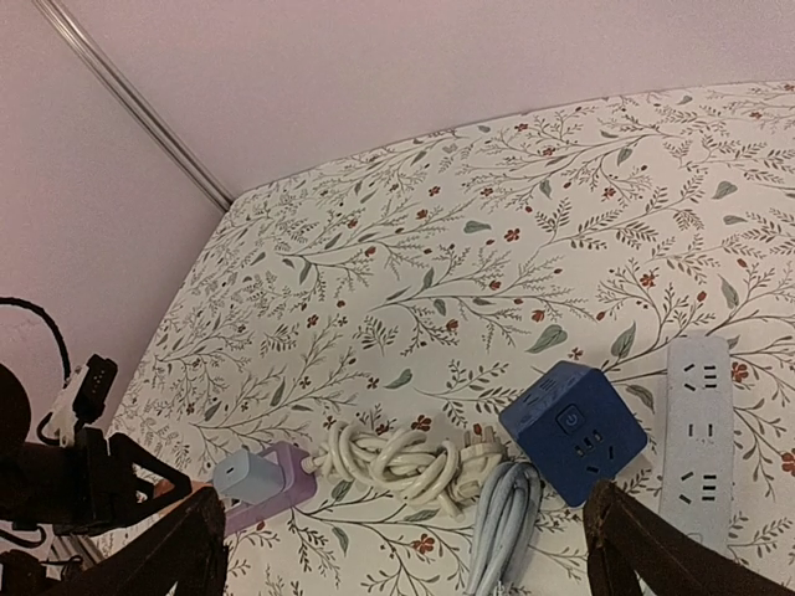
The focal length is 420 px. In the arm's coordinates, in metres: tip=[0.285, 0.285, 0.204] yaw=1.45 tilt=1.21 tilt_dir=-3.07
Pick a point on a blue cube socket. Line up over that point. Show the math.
Blue cube socket: at (574, 428)
Going straight down, the gripper lands at: (550, 558)
Gap right in the picture ≈ 0.035 m
Gap up in the picture ≈ 0.059 m
Picture right, in the arm's axes = (cos(yaw), sin(yaw)) = (cos(1.45), sin(1.45)) = (0.121, 0.993)
Picture up, in the arm's axes = (-sin(yaw), cos(yaw)) = (-0.993, 0.121)
Move = gap right × picture right + gap up × picture up = 0.035 × (0.121, 0.993) + 0.059 × (-0.993, 0.121) = (-0.054, 0.042) m
Goal = tip + move = (0.285, 0.285) + (-0.054, 0.042) = (0.231, 0.327) m
Length of the move = √((-0.054)² + 0.042²) = 0.068 m
Lined up before moving (within 0.02 m)? 0.068 ≥ 0.02, so no
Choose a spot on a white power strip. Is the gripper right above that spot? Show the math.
White power strip: at (698, 433)
Going straight down, the gripper lands at: (550, 558)
Gap right in the picture ≈ 0.107 m
Gap up in the picture ≈ 0.046 m
Picture right, in the arm's axes = (cos(yaw), sin(yaw)) = (cos(1.45), sin(1.45)) = (0.121, 0.993)
Picture up, in the arm's axes = (-sin(yaw), cos(yaw)) = (-0.993, 0.121)
Move = gap right × picture right + gap up × picture up = 0.107 × (0.121, 0.993) + 0.046 × (-0.993, 0.121) = (-0.033, 0.112) m
Goal = tip + move = (0.285, 0.285) + (-0.033, 0.112) = (0.252, 0.397) m
Length of the move = √((-0.033)² + 0.112²) = 0.117 m
Lined up (within 0.02 m)? 0.117 ≥ 0.02, so no
